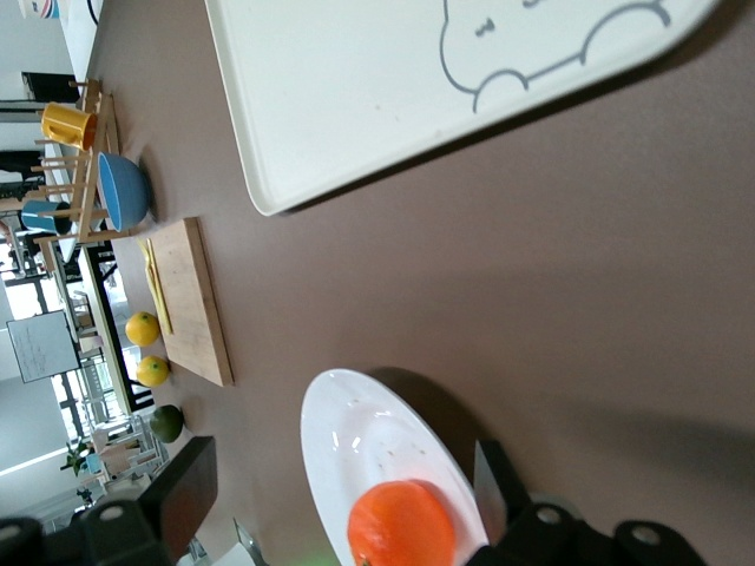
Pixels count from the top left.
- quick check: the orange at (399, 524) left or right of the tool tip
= right
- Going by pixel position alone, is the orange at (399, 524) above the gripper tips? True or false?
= false
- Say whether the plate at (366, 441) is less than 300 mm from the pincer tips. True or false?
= true
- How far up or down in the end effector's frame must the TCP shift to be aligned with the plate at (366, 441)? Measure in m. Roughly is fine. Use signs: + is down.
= 0.09
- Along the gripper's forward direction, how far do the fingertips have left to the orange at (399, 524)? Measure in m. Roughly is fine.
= 0.11
